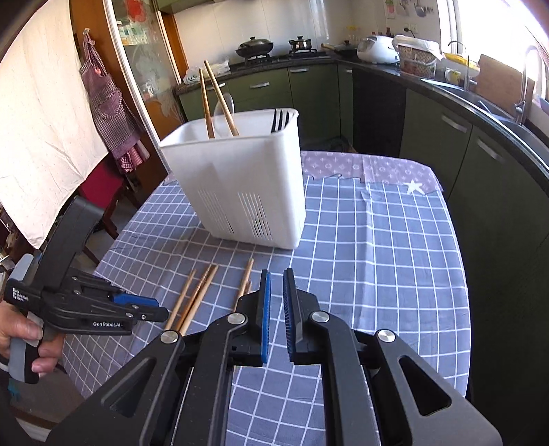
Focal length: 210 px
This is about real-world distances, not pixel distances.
Measure how far the spot at pixel column 200, row 275 and the spot at pixel column 146, row 187 are from each other. A rough figure will do. Write numbers in words. One hundred forty-two centimetres.
How far into the scene is the spot at pixel column 397, row 228, counting from the camera? A rough figure will do. Write numbers in words. Twenty-six centimetres.
Seen from the camera, which is farther off, the spot at pixel column 371, row 306 or the spot at pixel column 200, row 275? The spot at pixel column 200, row 275.
How do the spot at pixel column 343, row 129 and the spot at pixel column 146, row 187 compare, which is closer to the camera? The spot at pixel column 146, row 187.
How much distance lies between the spot at pixel column 343, row 129 and the spot at pixel column 256, row 105, point to point? A rough figure will do. Write numbers in words. Seventy-seven centimetres.
Need depth of the spot at pixel column 256, row 105 from the camera. A rough figure will do. Write numbers in words. One hundred fifty-two centimetres.
In this picture, how far from the camera is the spot at pixel column 311, row 46? A rough figure will do. Write numbers in words. One hundred thirty-five centimetres.
distance from the spot at pixel column 371, row 306 to the spot at pixel column 397, row 228? A rough figure will do. Write numbers in words. Twelve centimetres.
